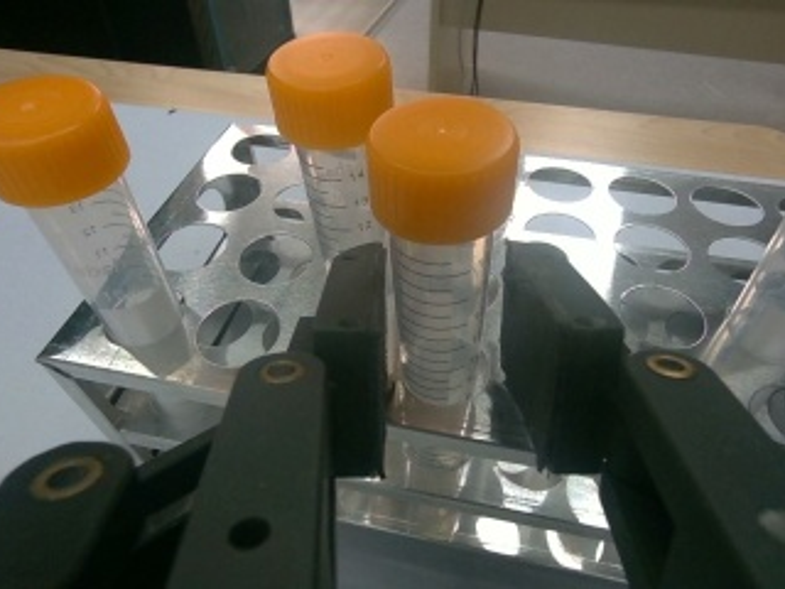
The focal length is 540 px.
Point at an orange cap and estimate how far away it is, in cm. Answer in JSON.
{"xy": [40, 133], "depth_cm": 7.6}
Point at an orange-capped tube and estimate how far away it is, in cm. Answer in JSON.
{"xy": [445, 141], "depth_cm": 6.9}
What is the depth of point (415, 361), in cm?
9.1
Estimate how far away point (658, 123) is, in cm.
36.5
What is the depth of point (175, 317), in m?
0.117
